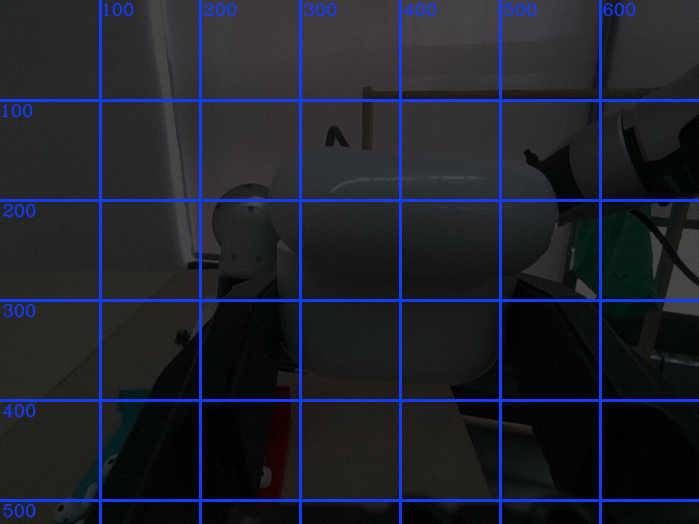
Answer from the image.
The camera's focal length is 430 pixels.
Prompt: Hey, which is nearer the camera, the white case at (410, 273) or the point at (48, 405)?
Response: The white case at (410, 273).

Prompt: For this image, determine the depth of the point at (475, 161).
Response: 0.079 m.

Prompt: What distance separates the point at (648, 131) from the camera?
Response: 0.279 m.

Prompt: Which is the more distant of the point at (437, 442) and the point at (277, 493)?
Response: The point at (437, 442).

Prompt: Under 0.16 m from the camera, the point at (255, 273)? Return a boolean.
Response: False

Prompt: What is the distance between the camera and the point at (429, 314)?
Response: 0.088 m.

